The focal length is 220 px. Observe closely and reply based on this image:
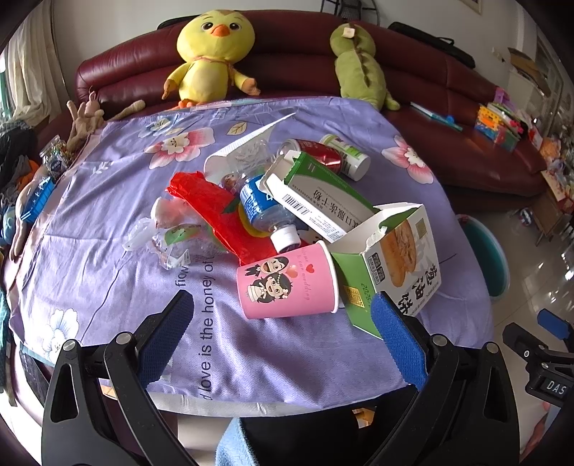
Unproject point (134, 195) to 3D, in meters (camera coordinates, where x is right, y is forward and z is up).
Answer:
(-0.265, 0.334, 0.067)

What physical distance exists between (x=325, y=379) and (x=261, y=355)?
2.63 inches

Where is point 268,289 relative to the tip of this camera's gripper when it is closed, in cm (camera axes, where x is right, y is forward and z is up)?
(-0.9, 5.4, -1.3)

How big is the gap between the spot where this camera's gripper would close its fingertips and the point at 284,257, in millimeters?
71

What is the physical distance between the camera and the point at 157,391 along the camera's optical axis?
0.16 metres

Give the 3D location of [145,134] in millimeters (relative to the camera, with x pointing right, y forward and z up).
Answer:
(-378, 490, 275)

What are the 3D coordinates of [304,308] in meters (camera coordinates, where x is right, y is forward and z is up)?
(0.021, 0.185, -0.067)

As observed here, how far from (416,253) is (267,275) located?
0.14 m

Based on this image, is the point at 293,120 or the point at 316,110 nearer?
the point at 293,120

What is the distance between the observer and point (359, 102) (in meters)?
0.54

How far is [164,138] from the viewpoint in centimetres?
46.6

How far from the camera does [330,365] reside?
0.19 meters

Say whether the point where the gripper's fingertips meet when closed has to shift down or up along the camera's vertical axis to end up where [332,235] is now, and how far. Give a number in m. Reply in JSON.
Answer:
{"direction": "up", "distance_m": 0.032}

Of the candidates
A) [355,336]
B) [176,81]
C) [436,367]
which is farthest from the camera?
[176,81]

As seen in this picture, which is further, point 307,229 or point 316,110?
point 316,110

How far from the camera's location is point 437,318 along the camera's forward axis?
20.8 cm

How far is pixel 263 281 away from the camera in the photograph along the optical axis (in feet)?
0.61

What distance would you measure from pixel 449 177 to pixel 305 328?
843mm

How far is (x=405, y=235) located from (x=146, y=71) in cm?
131.0

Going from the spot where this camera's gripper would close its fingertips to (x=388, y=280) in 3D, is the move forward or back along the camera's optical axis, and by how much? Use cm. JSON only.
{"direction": "forward", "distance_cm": 2.8}

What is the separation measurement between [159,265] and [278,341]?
0.17 metres

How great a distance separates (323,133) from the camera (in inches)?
18.14

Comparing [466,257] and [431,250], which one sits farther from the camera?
[466,257]

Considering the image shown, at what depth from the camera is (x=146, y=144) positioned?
453mm

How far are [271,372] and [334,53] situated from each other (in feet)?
3.96

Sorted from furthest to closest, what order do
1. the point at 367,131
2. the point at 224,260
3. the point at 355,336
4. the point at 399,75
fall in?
the point at 399,75, the point at 367,131, the point at 224,260, the point at 355,336

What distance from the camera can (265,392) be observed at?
0.552 ft
